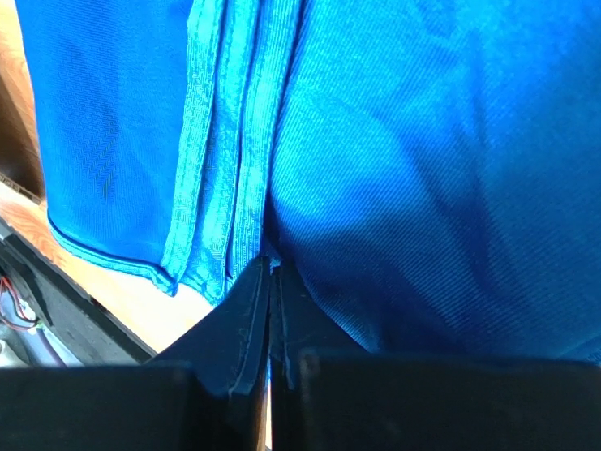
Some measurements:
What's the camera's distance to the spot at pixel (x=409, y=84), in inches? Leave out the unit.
3.5
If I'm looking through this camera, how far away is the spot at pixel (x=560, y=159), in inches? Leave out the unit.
3.1
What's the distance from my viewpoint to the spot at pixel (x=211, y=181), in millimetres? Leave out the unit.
135
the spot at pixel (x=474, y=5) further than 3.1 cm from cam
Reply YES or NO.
YES
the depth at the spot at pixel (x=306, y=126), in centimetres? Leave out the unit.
10.7
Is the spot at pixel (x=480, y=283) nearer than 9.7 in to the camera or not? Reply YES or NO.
YES
